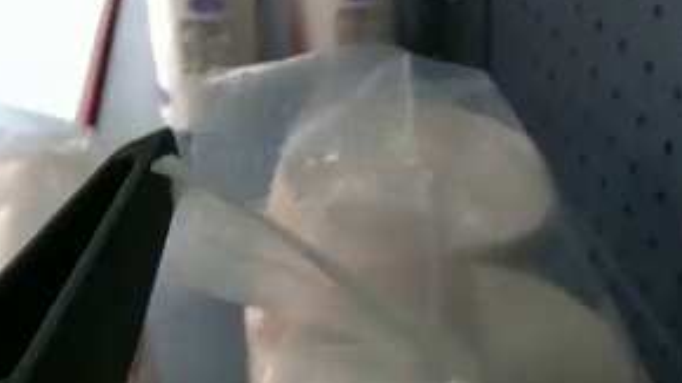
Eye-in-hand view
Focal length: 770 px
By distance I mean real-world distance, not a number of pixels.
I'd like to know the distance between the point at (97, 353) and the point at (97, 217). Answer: 1.9 cm
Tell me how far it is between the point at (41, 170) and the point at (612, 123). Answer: 24.7 cm
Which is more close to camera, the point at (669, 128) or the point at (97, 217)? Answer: the point at (97, 217)
